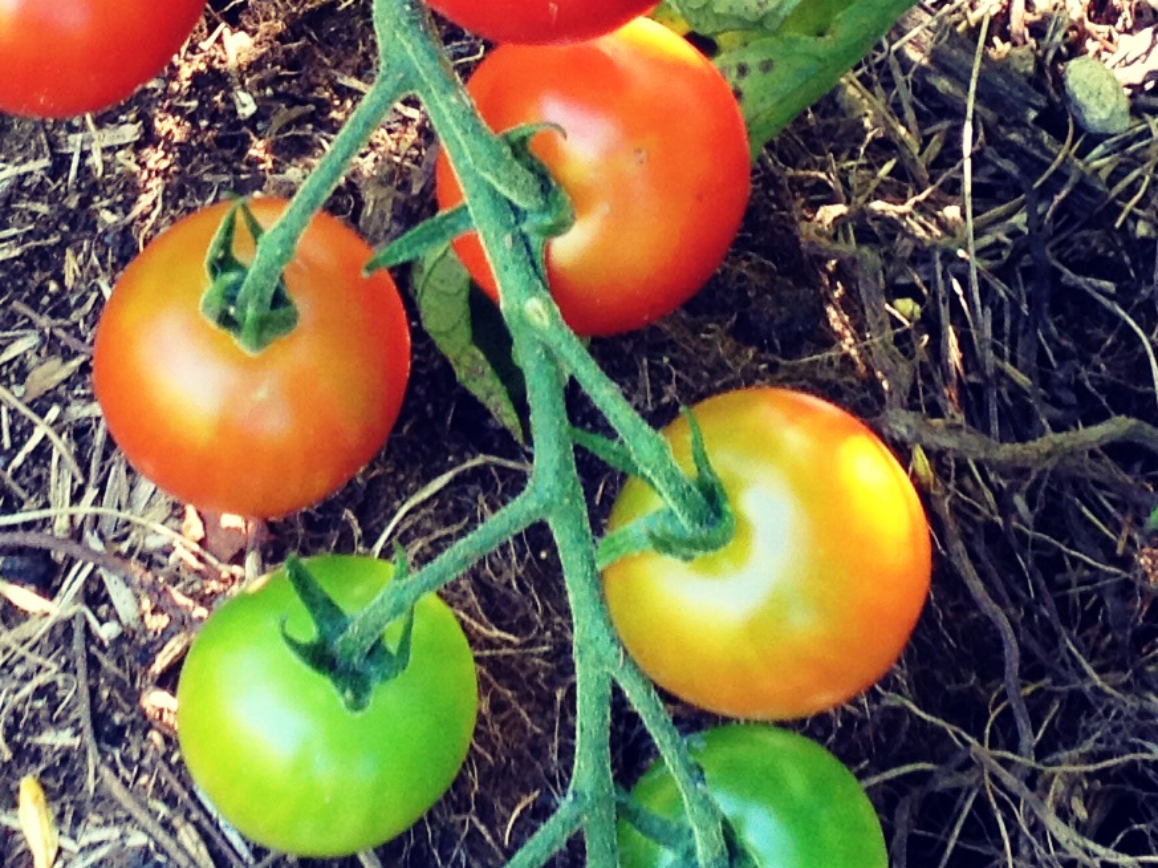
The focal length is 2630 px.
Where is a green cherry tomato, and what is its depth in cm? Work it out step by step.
Pixel: (313, 720)
Edges: (177, 709), (468, 726)
Size in pixels = sqrt((468 - 177)**2 + (726 - 709)**2) = 291 px
Real size ~ 2.4 cm
Depth = focal length * real size / size in pixels = 2630 * 2.4 / 291 = 21.7 cm
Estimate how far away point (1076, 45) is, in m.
0.280
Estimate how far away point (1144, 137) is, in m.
0.275
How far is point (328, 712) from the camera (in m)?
0.214
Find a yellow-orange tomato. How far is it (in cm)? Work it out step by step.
Pixel: (780, 563)
Edges: (706, 706), (852, 417)
Size in pixels = sqrt((852 - 706)**2 + (706 - 417)**2) = 324 px
Real size ~ 2.7 cm
Depth = focal length * real size / size in pixels = 2630 * 2.7 / 324 = 21.9 cm
